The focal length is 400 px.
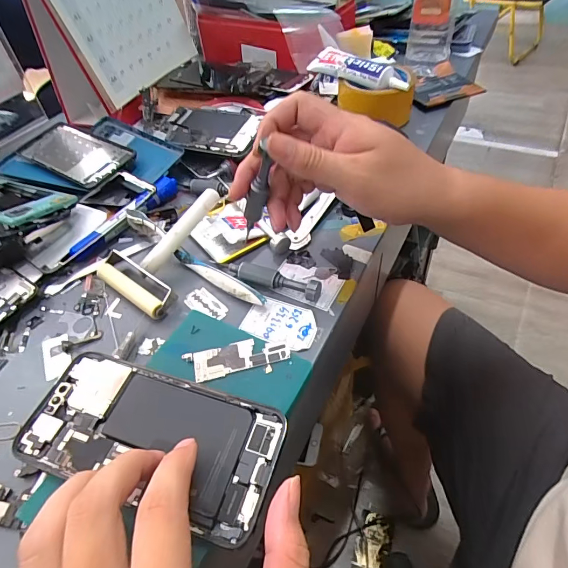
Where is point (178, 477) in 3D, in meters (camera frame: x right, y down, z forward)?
(-0.050, 0.091, 0.185)

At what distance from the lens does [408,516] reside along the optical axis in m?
0.845

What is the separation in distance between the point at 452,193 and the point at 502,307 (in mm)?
1009

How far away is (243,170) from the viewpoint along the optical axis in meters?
0.305

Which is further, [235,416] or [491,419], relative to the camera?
[491,419]

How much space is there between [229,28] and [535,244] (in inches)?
21.07

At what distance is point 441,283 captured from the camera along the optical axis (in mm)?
1225

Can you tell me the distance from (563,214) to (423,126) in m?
0.212

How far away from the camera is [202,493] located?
0.219 metres

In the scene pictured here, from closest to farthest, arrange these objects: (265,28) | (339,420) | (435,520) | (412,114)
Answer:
(412,114), (265,28), (435,520), (339,420)

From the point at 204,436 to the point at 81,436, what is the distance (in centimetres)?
7.7

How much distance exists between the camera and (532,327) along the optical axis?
3.666ft

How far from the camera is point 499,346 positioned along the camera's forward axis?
538 mm

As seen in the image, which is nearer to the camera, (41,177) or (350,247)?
(350,247)

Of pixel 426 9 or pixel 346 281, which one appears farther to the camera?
pixel 426 9

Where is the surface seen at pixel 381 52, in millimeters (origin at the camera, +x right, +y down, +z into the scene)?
(154, -366, 629)

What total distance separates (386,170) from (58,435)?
0.270 metres

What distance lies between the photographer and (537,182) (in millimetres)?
1509

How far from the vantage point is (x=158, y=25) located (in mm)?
573

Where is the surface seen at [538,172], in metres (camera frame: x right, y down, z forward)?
(0.989, -0.435, 1.559)

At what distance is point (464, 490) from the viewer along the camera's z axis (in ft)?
1.580

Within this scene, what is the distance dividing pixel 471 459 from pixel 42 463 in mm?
461

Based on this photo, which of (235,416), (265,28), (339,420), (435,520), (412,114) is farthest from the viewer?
(339,420)
